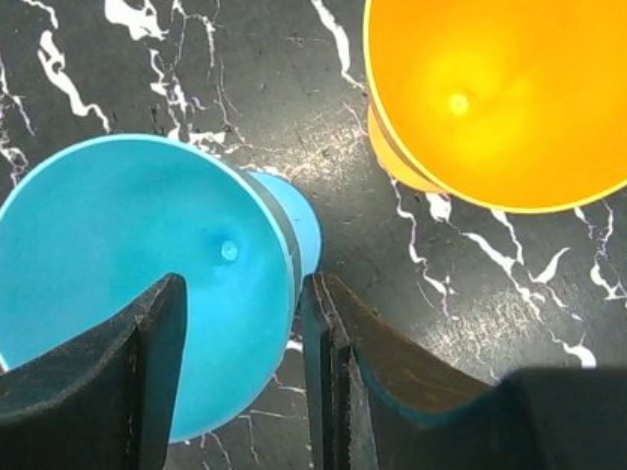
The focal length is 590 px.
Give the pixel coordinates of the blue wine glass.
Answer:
(140, 280)

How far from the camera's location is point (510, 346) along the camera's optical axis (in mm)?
307

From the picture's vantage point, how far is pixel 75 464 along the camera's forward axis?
62 mm

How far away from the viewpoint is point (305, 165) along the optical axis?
1.018 ft

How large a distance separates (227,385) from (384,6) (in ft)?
0.382

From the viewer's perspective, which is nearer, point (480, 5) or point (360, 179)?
point (480, 5)

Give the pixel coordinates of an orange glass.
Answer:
(546,17)

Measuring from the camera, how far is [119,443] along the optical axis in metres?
0.081

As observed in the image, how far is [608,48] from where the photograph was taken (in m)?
0.181

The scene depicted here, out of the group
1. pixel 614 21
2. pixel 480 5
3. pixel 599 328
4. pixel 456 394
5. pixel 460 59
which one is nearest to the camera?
pixel 456 394

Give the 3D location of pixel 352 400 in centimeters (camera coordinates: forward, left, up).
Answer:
(8.2, -0.5, -2.3)

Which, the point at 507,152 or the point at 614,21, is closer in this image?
the point at 614,21

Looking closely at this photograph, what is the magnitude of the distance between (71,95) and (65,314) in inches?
7.18

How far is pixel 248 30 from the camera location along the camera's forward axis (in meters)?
0.308

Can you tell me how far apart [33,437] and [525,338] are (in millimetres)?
290

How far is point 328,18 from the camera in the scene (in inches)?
11.99

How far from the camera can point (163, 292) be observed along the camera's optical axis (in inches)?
4.86

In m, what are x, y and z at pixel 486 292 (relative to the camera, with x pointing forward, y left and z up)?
(0.307, -0.087, -0.029)

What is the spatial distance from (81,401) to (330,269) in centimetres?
24.8
